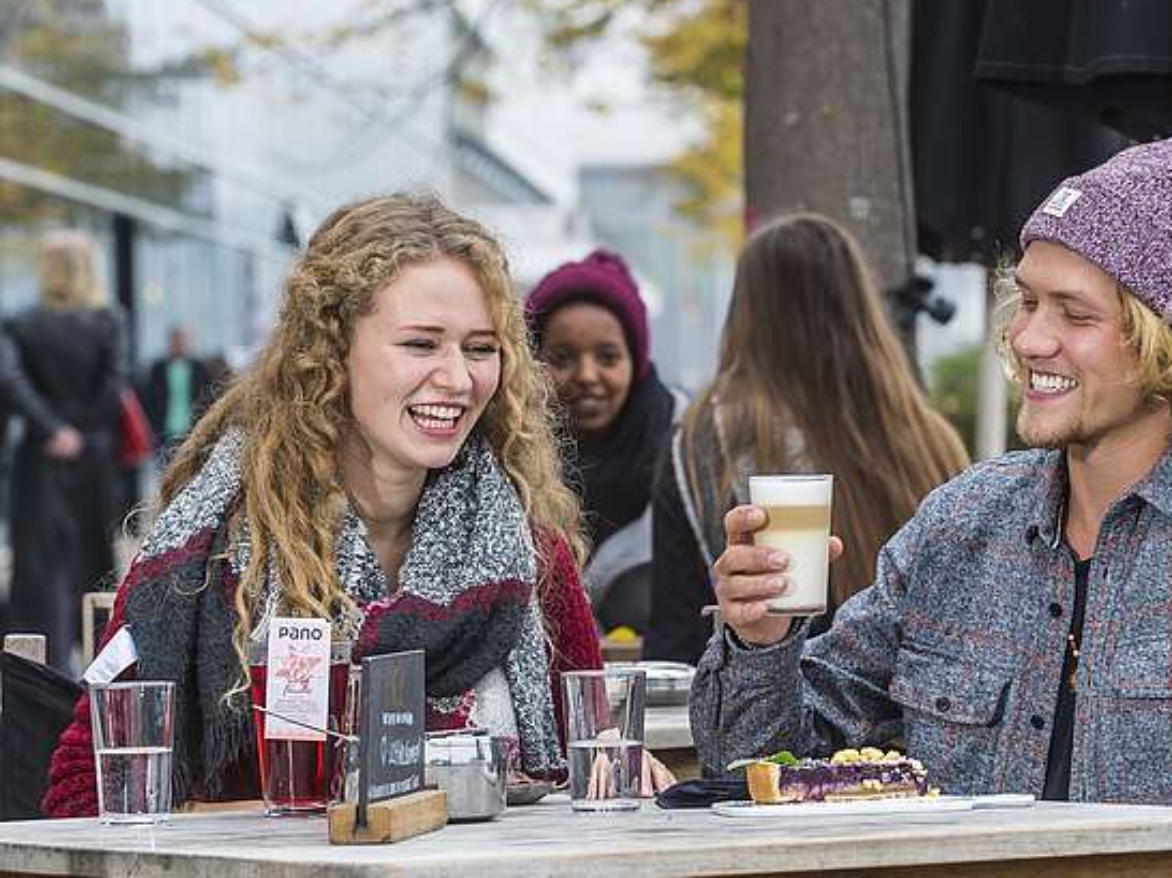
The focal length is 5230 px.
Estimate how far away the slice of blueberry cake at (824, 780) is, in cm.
608.7
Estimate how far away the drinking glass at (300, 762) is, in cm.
651.0
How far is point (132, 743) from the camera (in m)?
6.36
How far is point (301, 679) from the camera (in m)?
6.49
